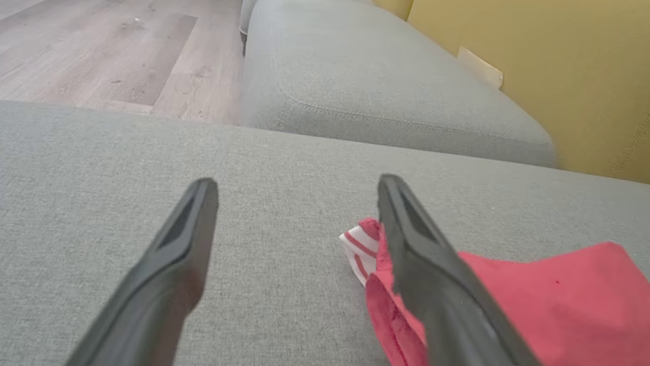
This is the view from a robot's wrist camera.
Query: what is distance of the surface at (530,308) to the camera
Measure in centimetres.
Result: 23.0
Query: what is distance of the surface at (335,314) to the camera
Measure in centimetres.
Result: 25.6
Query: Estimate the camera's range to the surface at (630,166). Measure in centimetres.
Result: 74.3
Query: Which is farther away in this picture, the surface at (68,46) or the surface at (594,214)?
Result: surface at (68,46)
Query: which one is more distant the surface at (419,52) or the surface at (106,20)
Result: surface at (106,20)
